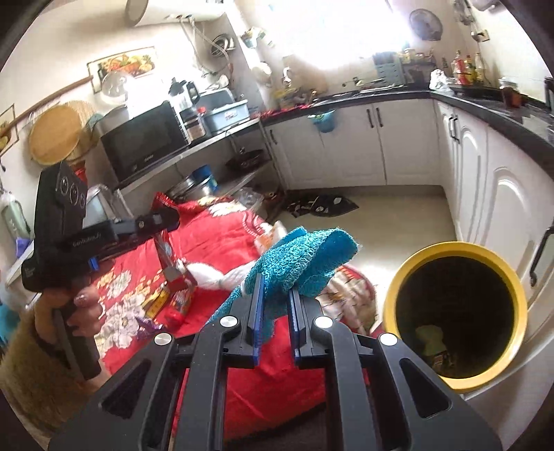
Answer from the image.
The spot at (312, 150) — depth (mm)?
1475 mm
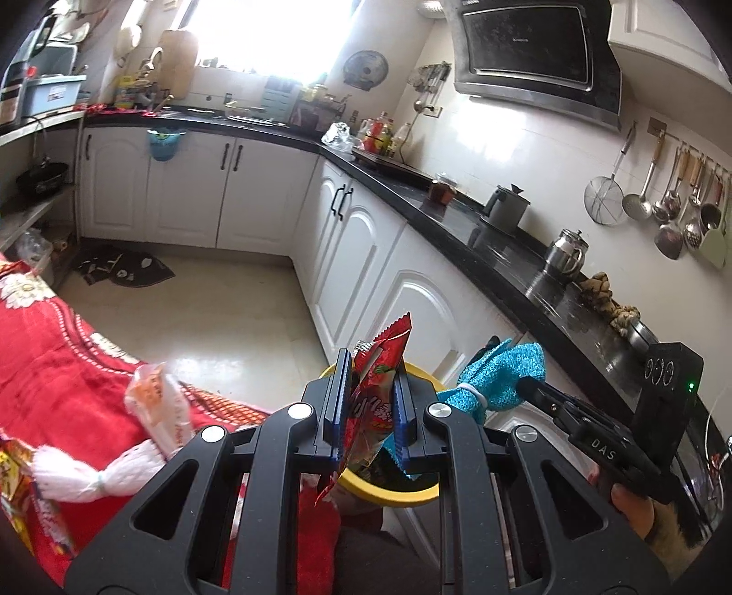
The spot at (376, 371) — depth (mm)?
105 mm
